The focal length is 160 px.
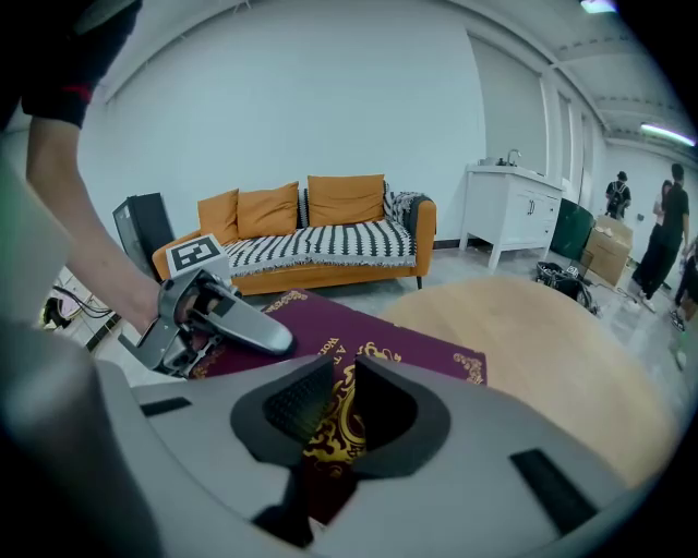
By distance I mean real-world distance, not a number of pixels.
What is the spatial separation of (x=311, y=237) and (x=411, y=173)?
3.300 ft

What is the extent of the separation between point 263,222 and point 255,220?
70 mm

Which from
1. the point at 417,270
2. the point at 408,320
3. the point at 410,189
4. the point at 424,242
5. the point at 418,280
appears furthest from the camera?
the point at 410,189

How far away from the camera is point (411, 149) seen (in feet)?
3.497

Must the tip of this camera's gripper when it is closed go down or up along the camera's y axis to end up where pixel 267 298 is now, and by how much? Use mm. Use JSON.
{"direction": "down", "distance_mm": 86}

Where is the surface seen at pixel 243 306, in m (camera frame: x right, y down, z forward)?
(-0.099, 0.028, 0.143)

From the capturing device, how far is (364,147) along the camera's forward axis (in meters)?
1.060

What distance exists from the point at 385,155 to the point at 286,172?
0.792m

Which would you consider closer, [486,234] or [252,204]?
[252,204]

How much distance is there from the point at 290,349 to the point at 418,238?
0.777 metres

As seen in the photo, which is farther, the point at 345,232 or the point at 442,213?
the point at 442,213

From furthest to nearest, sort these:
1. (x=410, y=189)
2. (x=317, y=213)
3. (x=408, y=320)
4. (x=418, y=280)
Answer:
(x=410, y=189) → (x=317, y=213) → (x=418, y=280) → (x=408, y=320)

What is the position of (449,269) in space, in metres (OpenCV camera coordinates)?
(0.822, -0.061, 1.171)

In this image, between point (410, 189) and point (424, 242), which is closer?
point (424, 242)

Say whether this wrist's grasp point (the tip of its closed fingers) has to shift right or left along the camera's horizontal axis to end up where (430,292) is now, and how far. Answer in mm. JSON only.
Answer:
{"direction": "right", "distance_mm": 154}

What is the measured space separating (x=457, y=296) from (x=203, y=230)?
1603mm

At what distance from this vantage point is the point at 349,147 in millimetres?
1057

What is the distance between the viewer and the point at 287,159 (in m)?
1.074

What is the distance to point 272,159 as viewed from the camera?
1061mm

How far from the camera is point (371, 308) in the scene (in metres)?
0.911

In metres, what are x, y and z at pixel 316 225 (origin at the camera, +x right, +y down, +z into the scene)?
(-0.202, -0.361, 1.088)

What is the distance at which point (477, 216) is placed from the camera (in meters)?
1.172

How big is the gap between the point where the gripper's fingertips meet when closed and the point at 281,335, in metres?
0.058

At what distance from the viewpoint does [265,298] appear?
1041 millimetres

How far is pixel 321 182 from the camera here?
1030 mm

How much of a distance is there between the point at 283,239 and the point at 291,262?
257mm

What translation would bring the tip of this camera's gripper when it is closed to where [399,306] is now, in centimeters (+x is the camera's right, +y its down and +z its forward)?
(9.2, -0.6, 14.6)
